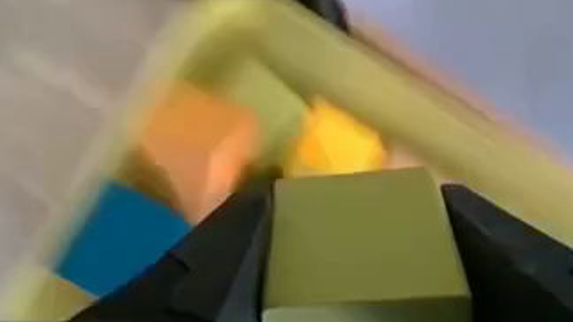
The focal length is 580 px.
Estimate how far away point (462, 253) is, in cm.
8.9
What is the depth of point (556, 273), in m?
0.07
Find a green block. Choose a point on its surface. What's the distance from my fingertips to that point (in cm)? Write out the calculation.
Where the fingertips would meet: pixel (350, 215), depth: about 10.9 cm
Green block: pixel (359, 266), depth: about 8.5 cm
Forward = object depth - fingertip depth = 8.5 - 10.9 = -2.4 cm
Right of the fingertips: about -0.1 cm
Down from the fingertips: about 0.3 cm
Distance = sqrt(forward^2 + right^2 + down^2) = sqrt((-2.4)^2 + (-0.1)^2 + 0.3^2) = 2.4 cm
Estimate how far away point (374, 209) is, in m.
0.10
